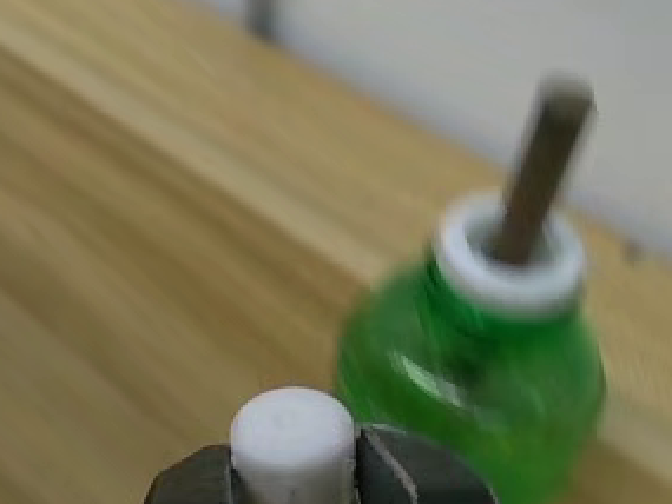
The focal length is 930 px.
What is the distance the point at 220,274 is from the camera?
0.199 metres

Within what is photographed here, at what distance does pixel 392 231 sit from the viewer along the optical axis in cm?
21.8

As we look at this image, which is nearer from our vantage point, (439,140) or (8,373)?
(8,373)

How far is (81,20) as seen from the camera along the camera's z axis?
256 mm

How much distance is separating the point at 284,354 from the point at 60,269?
0.052 meters

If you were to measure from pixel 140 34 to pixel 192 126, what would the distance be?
40 millimetres

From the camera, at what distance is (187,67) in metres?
0.248

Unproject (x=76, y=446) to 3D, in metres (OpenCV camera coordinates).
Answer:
(-0.047, 0.036, 0.163)

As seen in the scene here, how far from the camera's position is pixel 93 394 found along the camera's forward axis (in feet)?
0.563

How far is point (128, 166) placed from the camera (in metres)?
0.219

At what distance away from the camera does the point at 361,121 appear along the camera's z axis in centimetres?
24.4

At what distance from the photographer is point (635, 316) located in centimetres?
20.9

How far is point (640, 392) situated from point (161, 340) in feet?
0.321

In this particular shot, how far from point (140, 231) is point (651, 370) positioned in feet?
0.370

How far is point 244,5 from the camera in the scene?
27.5cm

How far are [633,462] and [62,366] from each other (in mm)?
111

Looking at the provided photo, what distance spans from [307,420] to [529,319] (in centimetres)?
4.8

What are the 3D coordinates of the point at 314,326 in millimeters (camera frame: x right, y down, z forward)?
(-5, 16, 193)

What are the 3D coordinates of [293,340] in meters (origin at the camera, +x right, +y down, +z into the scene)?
(-0.009, 0.019, 0.189)
